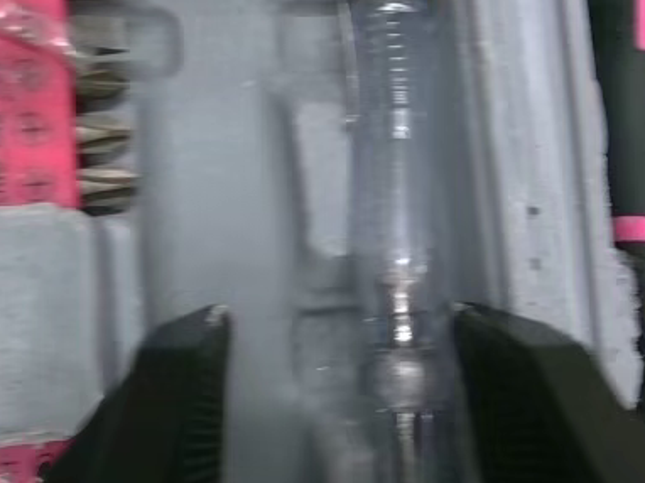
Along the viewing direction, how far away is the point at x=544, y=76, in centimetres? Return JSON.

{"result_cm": 11}

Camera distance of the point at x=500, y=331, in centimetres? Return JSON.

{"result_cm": 8}

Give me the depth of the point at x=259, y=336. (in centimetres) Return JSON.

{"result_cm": 11}

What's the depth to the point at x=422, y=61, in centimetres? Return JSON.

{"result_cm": 11}

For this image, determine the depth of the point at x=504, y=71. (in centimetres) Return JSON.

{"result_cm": 10}

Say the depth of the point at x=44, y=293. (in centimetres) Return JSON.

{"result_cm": 9}

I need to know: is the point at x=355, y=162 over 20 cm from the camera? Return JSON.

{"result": false}

